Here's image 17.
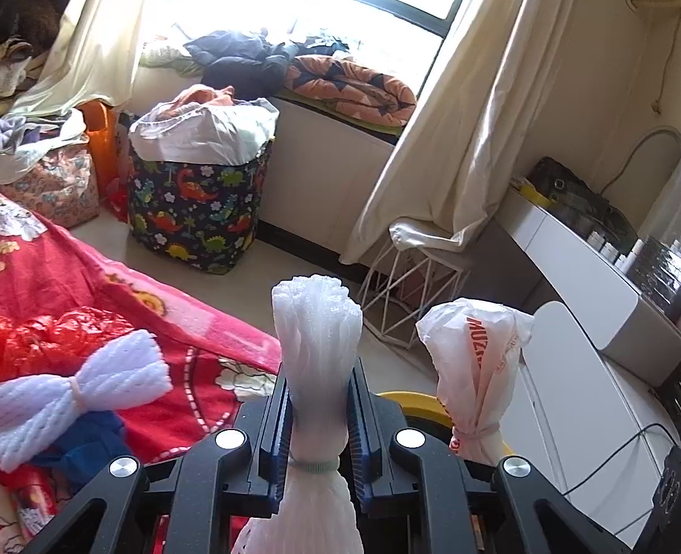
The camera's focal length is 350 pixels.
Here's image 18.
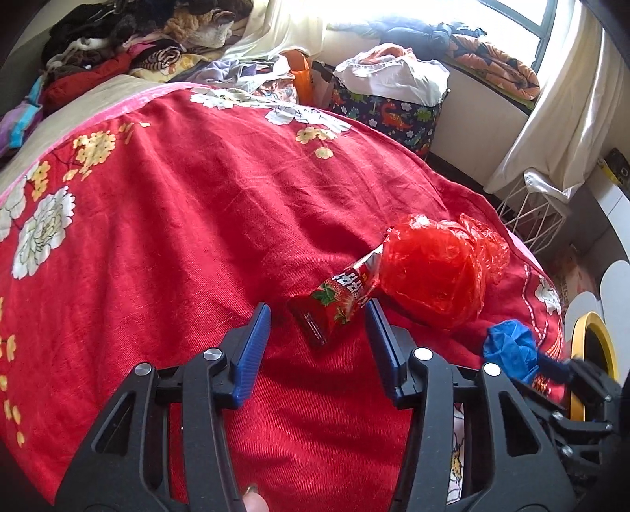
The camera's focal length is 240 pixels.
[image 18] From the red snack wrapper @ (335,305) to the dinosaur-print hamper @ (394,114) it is 96.9 cm.
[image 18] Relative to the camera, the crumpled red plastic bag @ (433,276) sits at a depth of 10.3 cm.
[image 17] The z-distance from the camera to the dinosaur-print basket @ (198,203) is 104.9 cm.
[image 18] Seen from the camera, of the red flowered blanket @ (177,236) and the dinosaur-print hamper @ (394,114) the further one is the dinosaur-print hamper.
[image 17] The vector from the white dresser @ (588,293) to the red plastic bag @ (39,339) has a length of 89.2 cm.
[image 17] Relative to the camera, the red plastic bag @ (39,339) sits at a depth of 18.6 cm.
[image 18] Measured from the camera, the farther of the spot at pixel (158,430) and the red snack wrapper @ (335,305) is the red snack wrapper @ (335,305).
